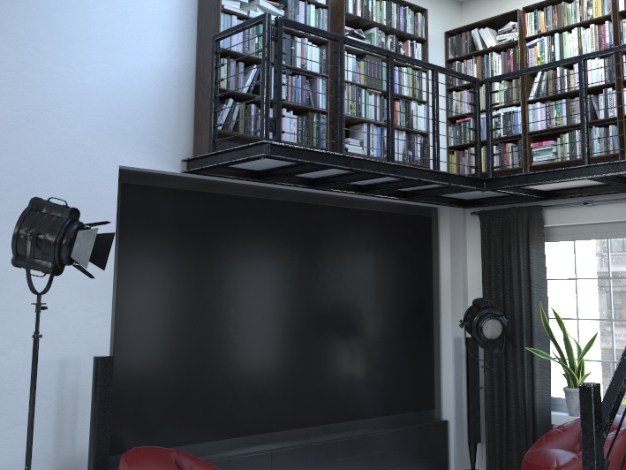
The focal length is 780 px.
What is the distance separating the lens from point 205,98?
547 cm

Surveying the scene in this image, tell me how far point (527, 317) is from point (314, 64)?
2.87 m

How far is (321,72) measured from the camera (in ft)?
19.8

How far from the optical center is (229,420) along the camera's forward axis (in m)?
5.79

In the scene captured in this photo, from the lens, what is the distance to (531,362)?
677 cm

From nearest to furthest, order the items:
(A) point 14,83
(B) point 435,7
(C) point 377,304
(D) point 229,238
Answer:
1. (A) point 14,83
2. (D) point 229,238
3. (C) point 377,304
4. (B) point 435,7

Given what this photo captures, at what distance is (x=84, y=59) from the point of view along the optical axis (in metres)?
5.05

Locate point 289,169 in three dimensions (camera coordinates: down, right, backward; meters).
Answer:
(-0.47, -0.17, -5.60)

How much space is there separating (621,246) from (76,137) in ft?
14.4

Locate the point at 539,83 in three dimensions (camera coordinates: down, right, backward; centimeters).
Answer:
(-132, 197, -667)

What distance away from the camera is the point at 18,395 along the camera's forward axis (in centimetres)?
471

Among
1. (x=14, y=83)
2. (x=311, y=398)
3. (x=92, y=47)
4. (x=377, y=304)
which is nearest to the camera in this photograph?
(x=14, y=83)

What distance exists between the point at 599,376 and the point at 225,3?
14.1 ft

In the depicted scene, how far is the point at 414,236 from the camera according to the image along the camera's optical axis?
284 inches

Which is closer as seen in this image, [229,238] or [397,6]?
[229,238]

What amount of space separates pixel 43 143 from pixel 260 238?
1.83 meters

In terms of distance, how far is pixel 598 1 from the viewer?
6253 millimetres

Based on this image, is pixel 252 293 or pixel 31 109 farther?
pixel 252 293

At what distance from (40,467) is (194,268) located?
1.61m

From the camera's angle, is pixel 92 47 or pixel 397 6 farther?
pixel 397 6

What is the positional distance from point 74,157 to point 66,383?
1386 millimetres

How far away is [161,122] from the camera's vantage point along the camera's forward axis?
5396 mm

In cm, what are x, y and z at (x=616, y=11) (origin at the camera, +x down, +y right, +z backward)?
(-182, 249, -619)
